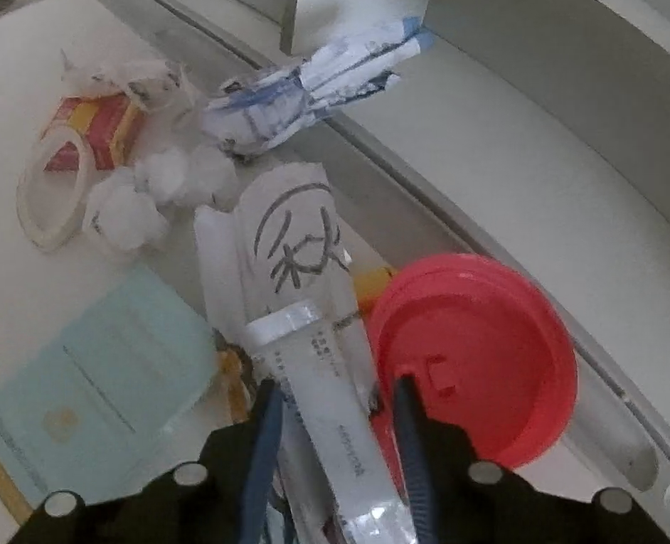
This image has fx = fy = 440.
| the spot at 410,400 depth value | 11.0 cm |
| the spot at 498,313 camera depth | 17.9 cm |
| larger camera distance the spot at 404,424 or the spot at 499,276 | The spot at 499,276 |
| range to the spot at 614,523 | 5.9 cm |
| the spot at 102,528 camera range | 6.5 cm |
